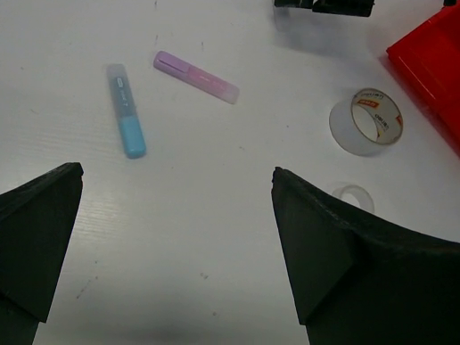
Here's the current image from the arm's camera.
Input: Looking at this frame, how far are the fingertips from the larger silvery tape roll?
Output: 0.379 m.
